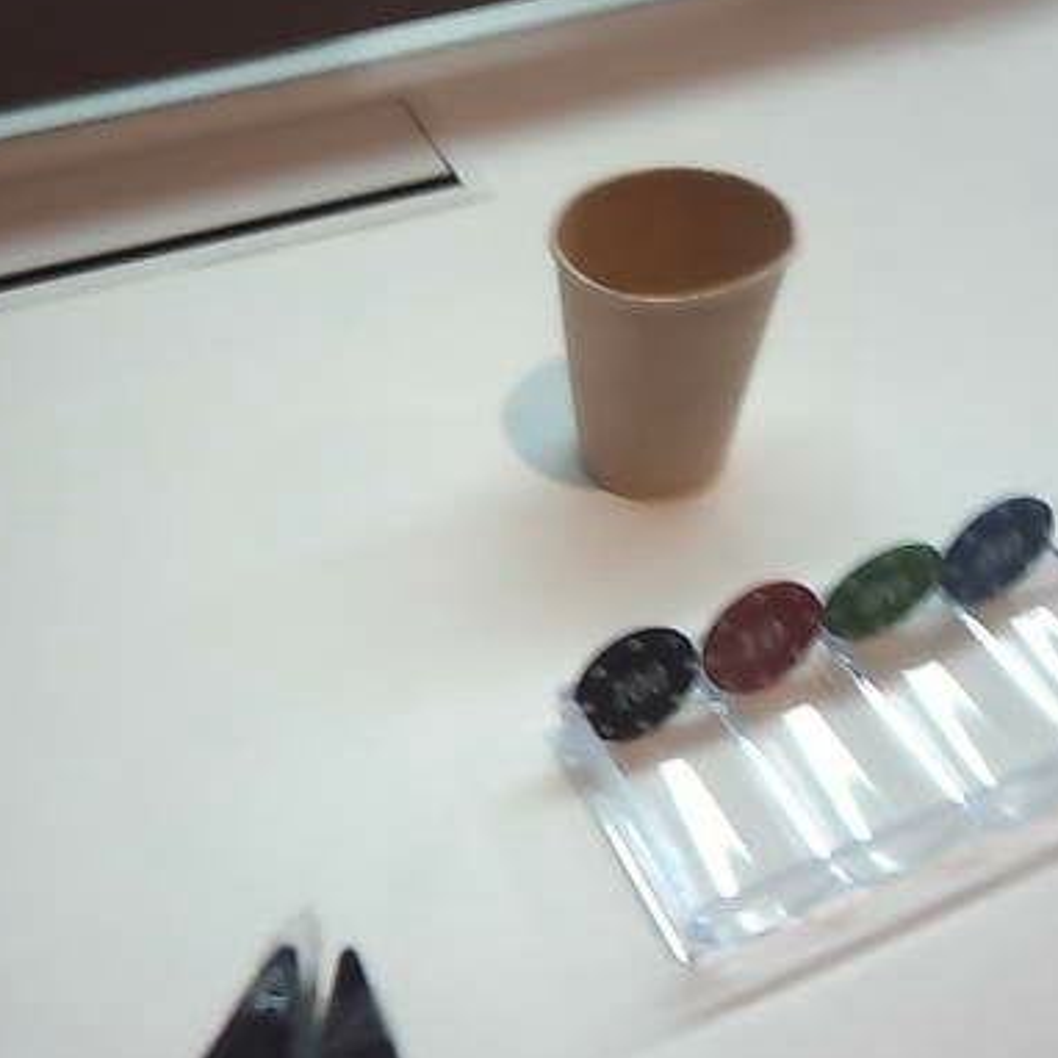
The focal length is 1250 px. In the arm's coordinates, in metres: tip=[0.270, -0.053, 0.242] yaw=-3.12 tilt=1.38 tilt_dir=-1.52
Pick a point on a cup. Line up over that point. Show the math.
Cup: at (666, 328)
Where the gripper would land: below the image
Error right in the image ~ 0.058 m
Error up in the image ~ 0.265 m
Image right, in the arm's axes = (cos(yaw), sin(yaw)) = (cos(-3.12), sin(-3.12)) = (-1.000, -0.022)
Image up, in the arm's axes = (-sin(yaw), cos(yaw)) = (0.022, -1.000)
Move = error right * image right + error up * image up = 0.058 * (-1.000, -0.022) + 0.265 * (0.022, -1.000) = (-0.052, -0.266) m
Target = tip + move = (0.270, -0.053) + (-0.052, -0.266) = (0.218, -0.319) m
Distance to move = sqrt((-0.052)**2 + (-0.266)**2) = 0.271 m
Lined up before the move (within 0.02 m)? 0.271 >= 0.02, so no
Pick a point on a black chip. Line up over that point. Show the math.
Black chip: at (638, 685)
Where the gripper would land: below the image
Error right in the image ~ 0.039 m
Error up in the image ~ 0.184 m
Image right, in the arm's axes = (cos(yaw), sin(yaw)) = (cos(-3.12), sin(-3.12)) = (-1.000, -0.022)
Image up, in the arm's axes = (-sin(yaw), cos(yaw)) = (0.022, -1.000)
Move = error right * image right + error up * image up = 0.039 * (-1.000, -0.022) + 0.184 * (0.022, -1.000) = (-0.035, -0.185) m
Target = tip + move = (0.270, -0.053) + (-0.035, -0.185) = (0.235, -0.238) m
Distance to move = sqrt((-0.035)**2 + (-0.185)**2) = 0.188 m
Lined up before the move (within 0.02 m)? 0.188 >= 0.02, so no
